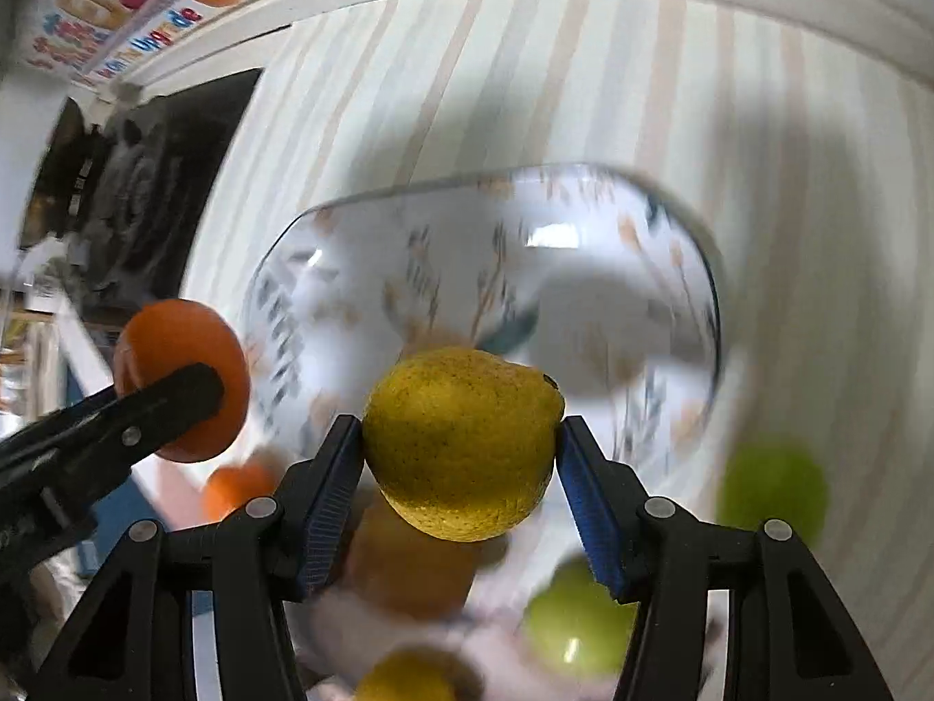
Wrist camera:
To stack the green fruit @ <772, 479> on top of the yellow lemon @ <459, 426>, which way across the picture must the green fruit @ <772, 479> be moved, right or left? Format: JSON Answer: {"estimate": "left"}
From the camera's view, which of right or left makes the statement 'the yellow lemon lies to the ___ of the green fruit @ <772, 479>' untrue? Format: JSON Answer: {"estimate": "right"}
Suppose two copies of the orange fruit @ <229, 486> slid sideways at the same speed in opposite directions. Which way, right or left, is the one that exits the photo last going? Format: JSON Answer: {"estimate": "right"}
To blur out the orange fruit @ <229, 486> for privacy, which half of the image should I blur, left or right? Format: JSON Answer: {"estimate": "left"}
